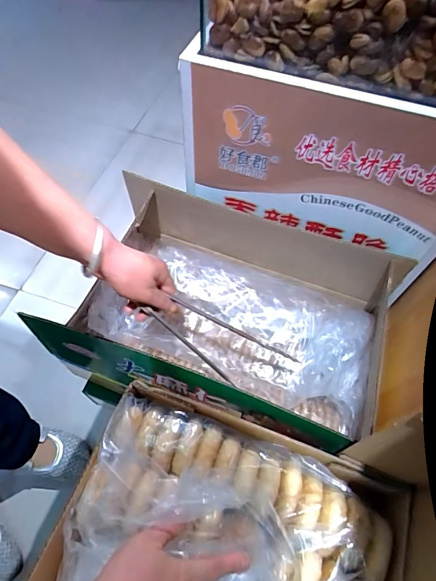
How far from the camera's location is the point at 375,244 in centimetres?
56.1

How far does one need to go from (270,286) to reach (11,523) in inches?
29.82

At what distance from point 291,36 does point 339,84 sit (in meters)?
0.073

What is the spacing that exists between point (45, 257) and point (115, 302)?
0.619m

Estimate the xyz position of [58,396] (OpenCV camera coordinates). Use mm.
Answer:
(-408, 270, 928)

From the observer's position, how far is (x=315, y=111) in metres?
0.423

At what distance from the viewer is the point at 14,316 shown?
3.317 ft

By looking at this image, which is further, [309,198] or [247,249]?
[247,249]

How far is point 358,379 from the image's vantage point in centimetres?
57.3

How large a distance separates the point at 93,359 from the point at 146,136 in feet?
3.896

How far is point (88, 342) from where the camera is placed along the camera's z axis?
1.567 ft

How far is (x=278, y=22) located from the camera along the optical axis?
0.390 meters

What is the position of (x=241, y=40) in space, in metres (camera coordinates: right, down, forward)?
(0.027, -0.285, 0.413)

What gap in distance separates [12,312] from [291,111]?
93.5 cm

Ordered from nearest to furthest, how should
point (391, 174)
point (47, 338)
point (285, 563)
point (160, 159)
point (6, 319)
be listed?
point (285, 563) → point (391, 174) → point (47, 338) → point (6, 319) → point (160, 159)

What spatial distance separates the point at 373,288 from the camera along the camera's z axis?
613mm

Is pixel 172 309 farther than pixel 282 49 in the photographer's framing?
Yes

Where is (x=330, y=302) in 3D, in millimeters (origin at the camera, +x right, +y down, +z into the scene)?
(205, 21, 660)

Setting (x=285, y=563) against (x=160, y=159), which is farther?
(x=160, y=159)

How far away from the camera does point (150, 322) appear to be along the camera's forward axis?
0.627m

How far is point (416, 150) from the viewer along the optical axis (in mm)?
419

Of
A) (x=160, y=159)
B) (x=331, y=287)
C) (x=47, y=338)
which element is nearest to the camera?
(x=47, y=338)

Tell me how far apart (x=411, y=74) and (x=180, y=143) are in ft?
3.775
